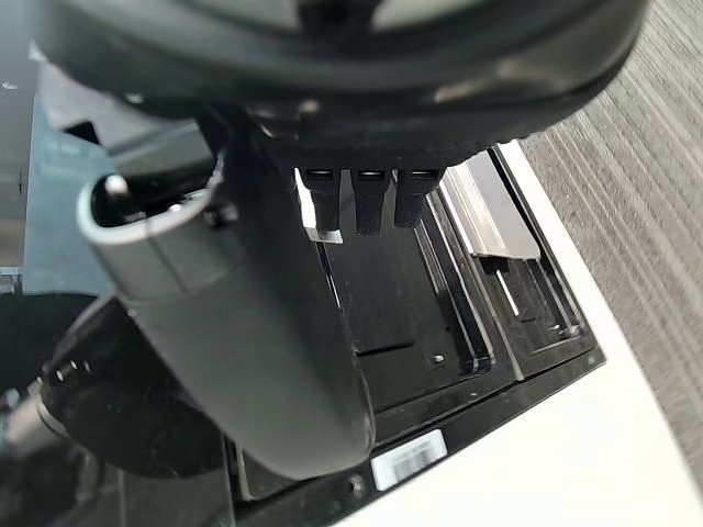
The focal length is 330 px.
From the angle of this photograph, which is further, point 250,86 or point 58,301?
point 58,301

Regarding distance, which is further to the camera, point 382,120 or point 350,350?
point 350,350

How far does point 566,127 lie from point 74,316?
0.794m

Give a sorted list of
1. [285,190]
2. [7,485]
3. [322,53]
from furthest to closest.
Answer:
[7,485] → [285,190] → [322,53]

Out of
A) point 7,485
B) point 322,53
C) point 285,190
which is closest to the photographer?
point 322,53

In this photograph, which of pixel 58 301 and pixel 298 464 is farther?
pixel 58 301

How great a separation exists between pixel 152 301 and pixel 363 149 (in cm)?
5.1

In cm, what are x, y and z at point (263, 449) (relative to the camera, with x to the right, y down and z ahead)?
(-1.9, 3.9, 7.1)

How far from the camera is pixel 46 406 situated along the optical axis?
0.102 m

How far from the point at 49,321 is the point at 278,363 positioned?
110 millimetres

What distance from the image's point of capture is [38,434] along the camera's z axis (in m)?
0.100

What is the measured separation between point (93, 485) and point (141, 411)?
0.082 feet

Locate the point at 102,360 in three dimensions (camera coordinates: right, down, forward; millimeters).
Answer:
(-84, 31, 112)

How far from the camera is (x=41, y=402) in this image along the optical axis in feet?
0.338

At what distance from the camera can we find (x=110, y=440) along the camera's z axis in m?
0.100

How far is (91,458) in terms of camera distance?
0.101 meters

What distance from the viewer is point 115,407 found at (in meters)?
0.105

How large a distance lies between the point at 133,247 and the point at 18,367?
4.14 inches

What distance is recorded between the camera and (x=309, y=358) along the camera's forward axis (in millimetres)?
65

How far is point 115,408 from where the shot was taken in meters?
0.105

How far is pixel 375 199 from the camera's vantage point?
0.128 meters

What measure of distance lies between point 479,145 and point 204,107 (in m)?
0.048

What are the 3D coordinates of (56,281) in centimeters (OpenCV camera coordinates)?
(-11.2, 0.5, 12.6)
